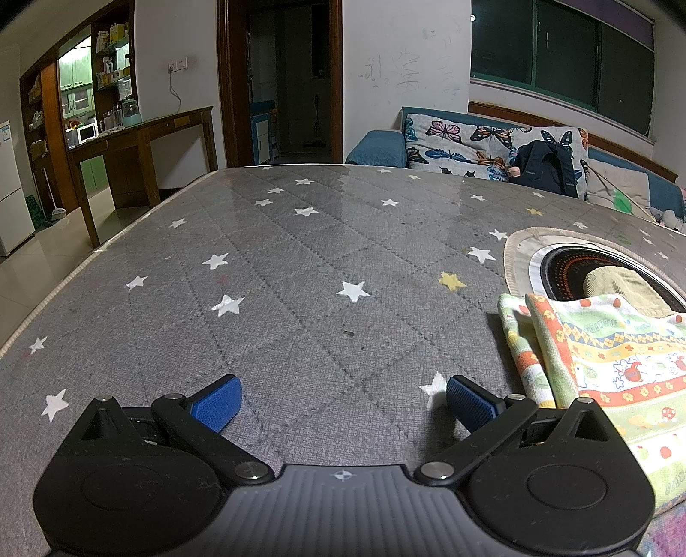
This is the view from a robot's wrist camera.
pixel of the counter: 300,265
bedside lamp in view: no
